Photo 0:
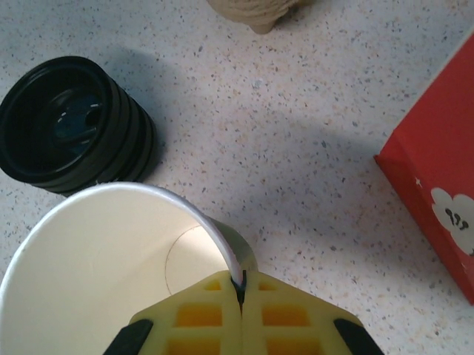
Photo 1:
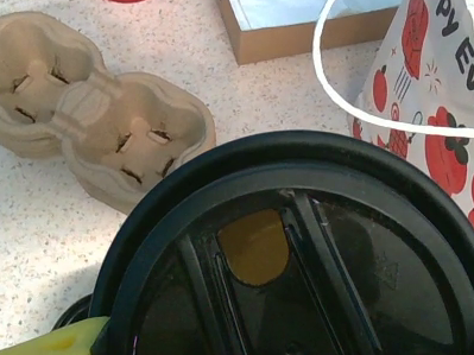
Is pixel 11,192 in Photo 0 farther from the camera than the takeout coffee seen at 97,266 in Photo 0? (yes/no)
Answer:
Yes.
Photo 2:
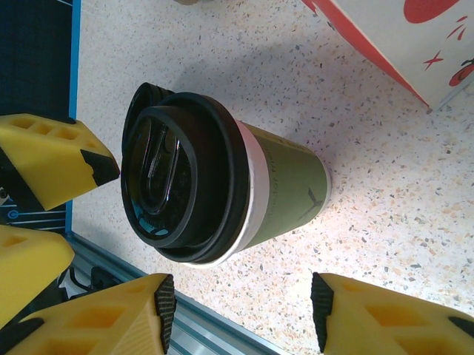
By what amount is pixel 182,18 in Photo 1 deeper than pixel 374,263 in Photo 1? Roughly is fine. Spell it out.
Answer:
Four hundred thirty-three millimetres.
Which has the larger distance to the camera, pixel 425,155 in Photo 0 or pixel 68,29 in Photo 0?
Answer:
Pixel 68,29 in Photo 0.
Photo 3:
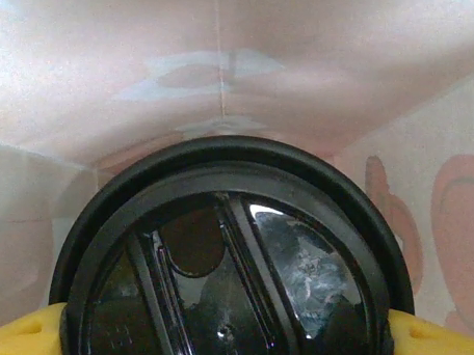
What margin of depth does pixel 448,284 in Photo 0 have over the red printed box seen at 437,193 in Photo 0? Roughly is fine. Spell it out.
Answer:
Forty millimetres.
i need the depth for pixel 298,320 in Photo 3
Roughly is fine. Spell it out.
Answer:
Eighty-four millimetres.
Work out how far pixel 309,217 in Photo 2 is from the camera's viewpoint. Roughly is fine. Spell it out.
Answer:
Two hundred two millimetres.
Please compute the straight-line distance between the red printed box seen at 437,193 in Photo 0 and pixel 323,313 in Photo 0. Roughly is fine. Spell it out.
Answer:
One hundred ten millimetres.
